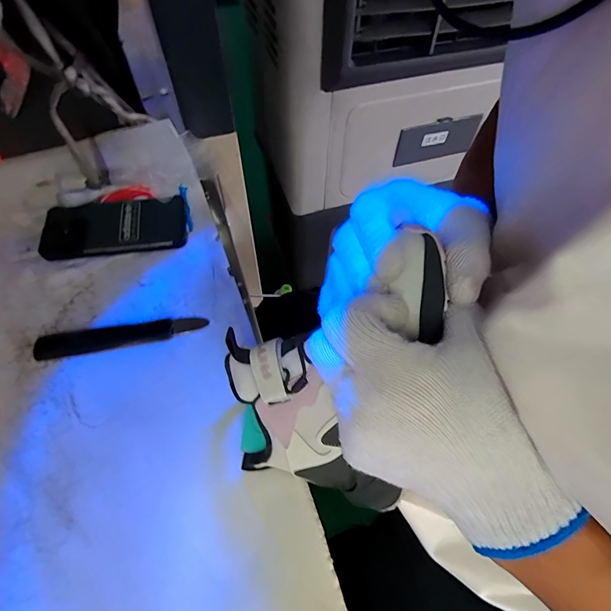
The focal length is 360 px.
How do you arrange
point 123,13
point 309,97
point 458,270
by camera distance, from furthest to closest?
point 309,97, point 123,13, point 458,270

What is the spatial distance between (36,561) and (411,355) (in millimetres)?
326

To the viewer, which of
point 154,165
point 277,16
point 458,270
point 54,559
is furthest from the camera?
point 277,16

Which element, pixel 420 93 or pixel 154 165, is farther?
pixel 420 93

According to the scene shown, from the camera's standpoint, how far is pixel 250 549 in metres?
0.30

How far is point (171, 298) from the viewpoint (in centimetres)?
41.5

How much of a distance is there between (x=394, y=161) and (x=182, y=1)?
505 millimetres

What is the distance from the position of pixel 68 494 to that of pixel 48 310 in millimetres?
199

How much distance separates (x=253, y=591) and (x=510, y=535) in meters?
0.21

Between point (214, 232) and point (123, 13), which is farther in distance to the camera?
point (214, 232)

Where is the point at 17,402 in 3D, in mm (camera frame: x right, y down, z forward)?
(-274, 92, 347)

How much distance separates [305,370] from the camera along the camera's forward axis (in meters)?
0.26

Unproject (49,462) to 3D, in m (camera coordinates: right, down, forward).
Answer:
(-0.225, 0.138, 0.320)

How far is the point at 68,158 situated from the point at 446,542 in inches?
24.29

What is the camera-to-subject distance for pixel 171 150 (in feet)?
1.50

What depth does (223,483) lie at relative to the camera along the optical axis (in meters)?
0.31

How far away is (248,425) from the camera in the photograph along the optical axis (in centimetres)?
30.0

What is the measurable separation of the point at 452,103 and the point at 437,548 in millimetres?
721

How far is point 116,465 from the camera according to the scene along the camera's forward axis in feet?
1.05

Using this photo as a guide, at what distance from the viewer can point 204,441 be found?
1.092ft

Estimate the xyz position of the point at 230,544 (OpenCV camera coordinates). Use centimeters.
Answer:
(-6.1, 19.5, 29.7)

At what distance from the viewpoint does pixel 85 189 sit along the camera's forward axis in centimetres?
44.3

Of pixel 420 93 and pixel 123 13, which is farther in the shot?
pixel 420 93
